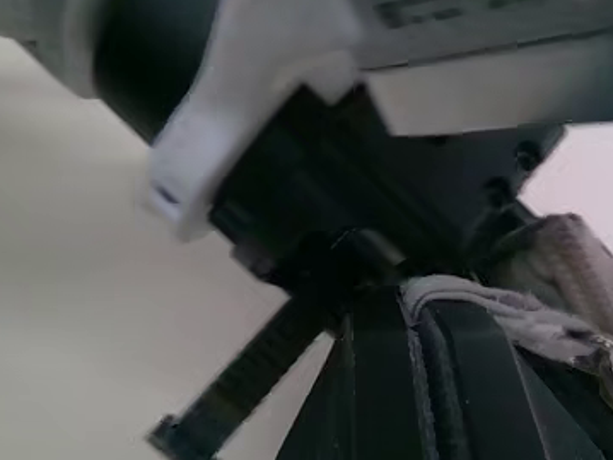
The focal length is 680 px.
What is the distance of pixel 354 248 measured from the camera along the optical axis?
0.349ft

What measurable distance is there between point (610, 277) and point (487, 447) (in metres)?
0.052

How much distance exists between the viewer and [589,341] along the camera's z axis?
0.296ft

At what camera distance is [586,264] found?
105mm

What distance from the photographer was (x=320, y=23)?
7.6 centimetres

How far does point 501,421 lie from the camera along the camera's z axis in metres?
0.064

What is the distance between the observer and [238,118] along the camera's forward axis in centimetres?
9.3

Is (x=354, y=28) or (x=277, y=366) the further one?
(x=277, y=366)

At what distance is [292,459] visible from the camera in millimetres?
66

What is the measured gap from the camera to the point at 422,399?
0.219ft

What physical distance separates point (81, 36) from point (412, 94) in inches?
2.34

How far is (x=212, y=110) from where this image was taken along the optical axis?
94mm

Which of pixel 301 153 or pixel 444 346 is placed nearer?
pixel 444 346

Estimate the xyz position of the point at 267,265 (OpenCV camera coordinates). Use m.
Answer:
(-0.006, 0.006, 0.113)

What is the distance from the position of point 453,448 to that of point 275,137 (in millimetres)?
55

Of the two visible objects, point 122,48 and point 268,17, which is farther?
point 122,48

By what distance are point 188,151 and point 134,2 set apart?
27mm

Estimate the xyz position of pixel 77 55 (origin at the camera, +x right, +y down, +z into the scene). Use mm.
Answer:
(-37, -28, 113)

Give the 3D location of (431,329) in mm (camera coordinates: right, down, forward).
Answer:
(14, 11, 76)

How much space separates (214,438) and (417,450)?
0.177 ft

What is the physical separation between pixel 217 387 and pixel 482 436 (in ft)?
0.176
